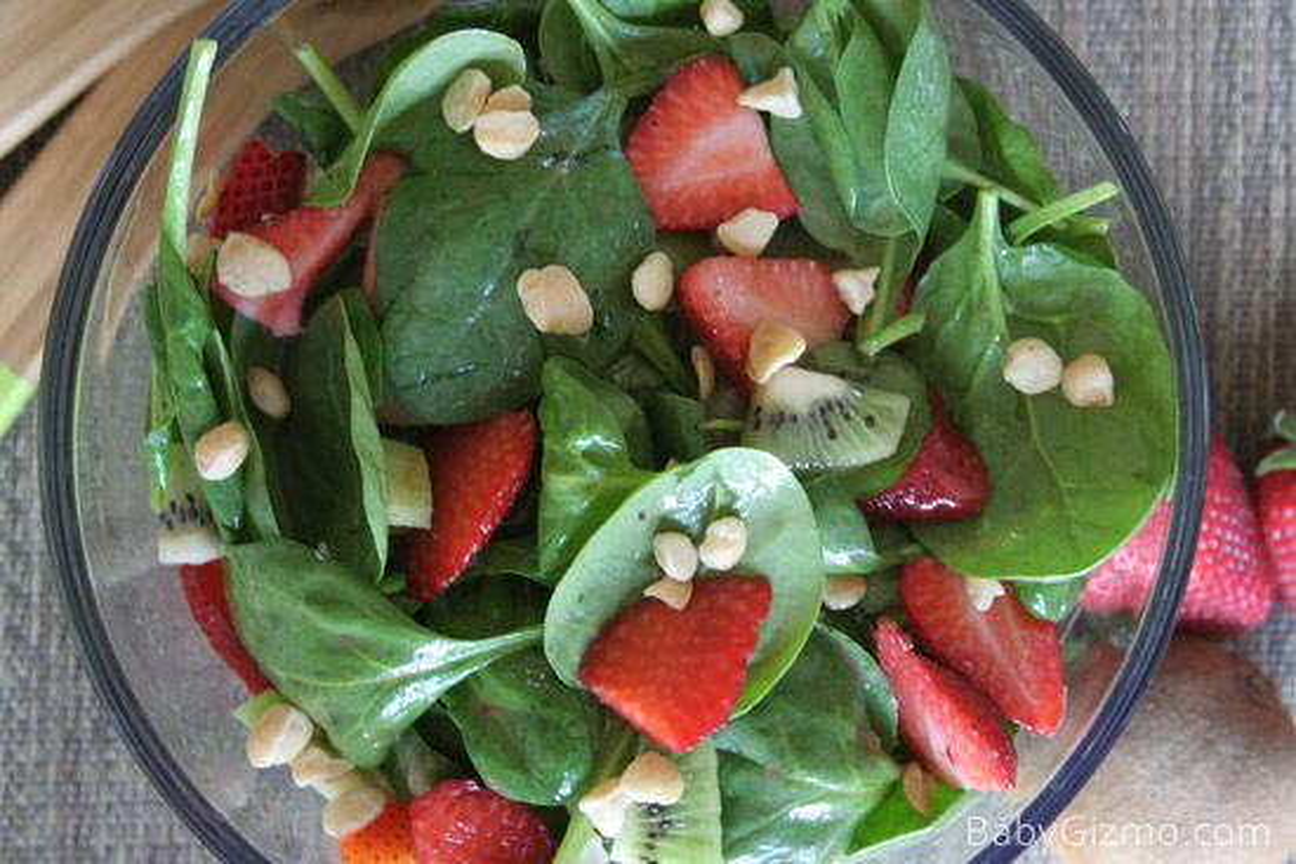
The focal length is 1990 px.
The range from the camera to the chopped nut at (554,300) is 36.2 cm.
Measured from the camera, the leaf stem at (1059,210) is 37.4 cm away.
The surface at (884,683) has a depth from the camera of 37.5 cm.
